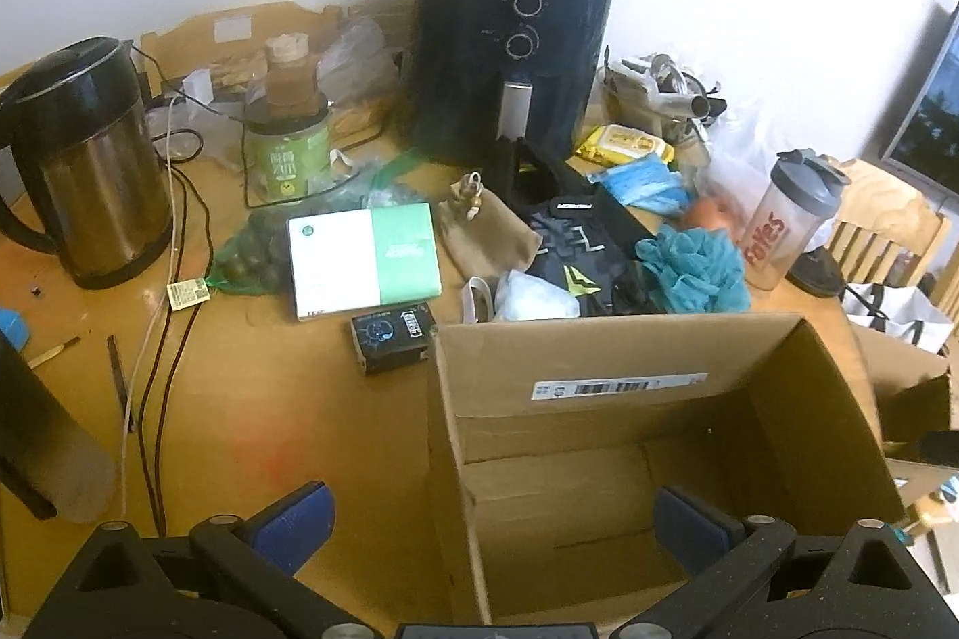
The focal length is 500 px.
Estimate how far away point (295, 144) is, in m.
0.467
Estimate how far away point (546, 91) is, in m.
0.528
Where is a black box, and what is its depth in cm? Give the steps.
Position in the image: (391, 338)
Edge pixels: (388, 309), (402, 366)
Size in pixels = √((402 − 388)² + (366 − 309)²) = 59 px
Physical size ≈ 5.1 cm
Depth = focal length × physical size / size in pixels = 500 × 5.1 / 59 = 43.2 cm
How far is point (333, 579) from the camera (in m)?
0.315
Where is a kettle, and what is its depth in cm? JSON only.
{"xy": [121, 209], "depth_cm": 39.0}
